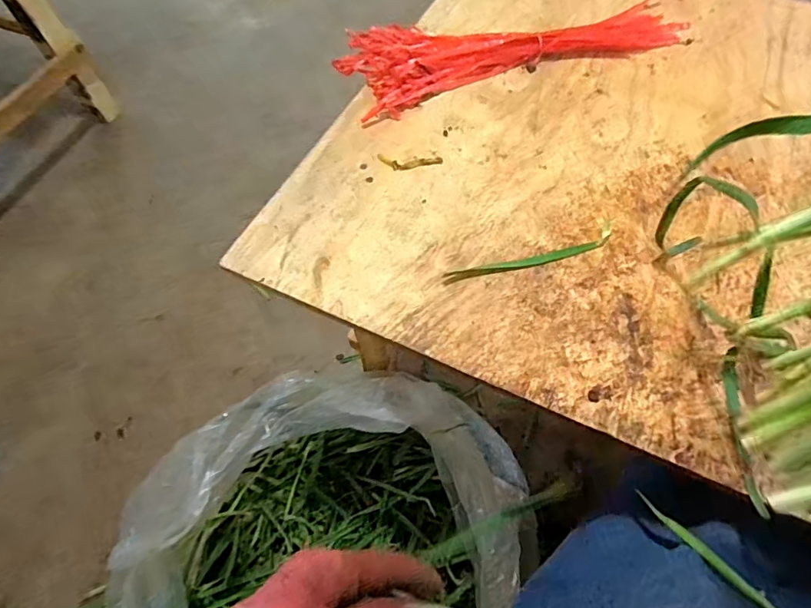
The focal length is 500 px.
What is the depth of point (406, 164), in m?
0.46
